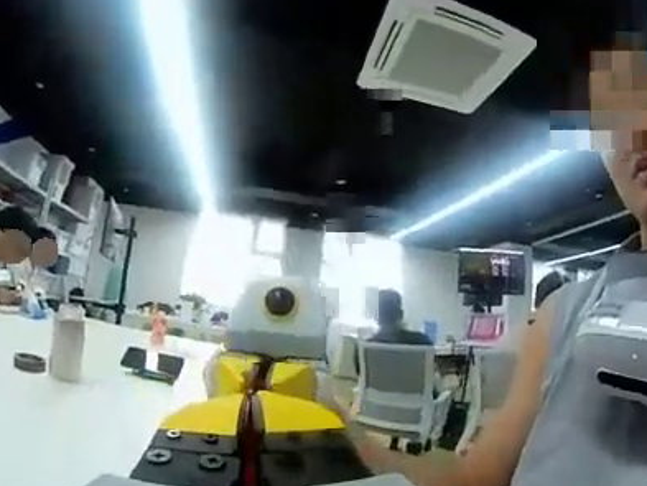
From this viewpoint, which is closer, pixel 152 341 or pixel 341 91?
pixel 152 341

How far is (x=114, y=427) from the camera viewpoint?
42.5 centimetres

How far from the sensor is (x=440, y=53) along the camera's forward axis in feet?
6.066

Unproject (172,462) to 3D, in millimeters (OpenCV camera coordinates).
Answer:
(-33, 52, 64)

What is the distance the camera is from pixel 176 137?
338.4 cm

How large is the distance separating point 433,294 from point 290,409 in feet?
18.926

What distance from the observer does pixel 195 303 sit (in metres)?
3.470

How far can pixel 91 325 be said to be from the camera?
4.789ft

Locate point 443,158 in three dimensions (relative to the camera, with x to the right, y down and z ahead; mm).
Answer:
(1337, -892, 3570)

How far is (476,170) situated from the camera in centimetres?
373.3

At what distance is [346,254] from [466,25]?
4.185 metres

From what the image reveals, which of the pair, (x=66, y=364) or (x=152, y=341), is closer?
(x=66, y=364)

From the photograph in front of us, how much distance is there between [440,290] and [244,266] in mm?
3211

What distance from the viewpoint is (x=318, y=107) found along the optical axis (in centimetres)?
287.0

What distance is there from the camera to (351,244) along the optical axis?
18.212 ft

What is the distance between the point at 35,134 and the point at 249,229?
3.451 m

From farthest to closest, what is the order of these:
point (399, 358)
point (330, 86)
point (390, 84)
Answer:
point (330, 86) → point (390, 84) → point (399, 358)

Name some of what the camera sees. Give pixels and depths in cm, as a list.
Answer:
- pale cylindrical container [68, 346]: 56.5 cm
